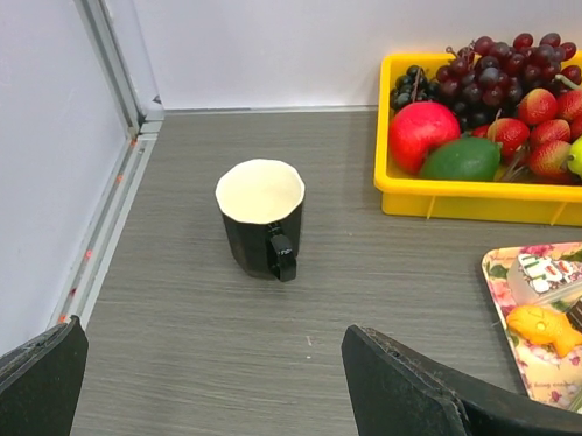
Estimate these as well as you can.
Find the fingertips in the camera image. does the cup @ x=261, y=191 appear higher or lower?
Higher.
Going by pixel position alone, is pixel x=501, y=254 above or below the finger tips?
Above.
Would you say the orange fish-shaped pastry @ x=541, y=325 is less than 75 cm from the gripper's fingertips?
Yes.
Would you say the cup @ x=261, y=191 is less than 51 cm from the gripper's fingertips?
Yes.
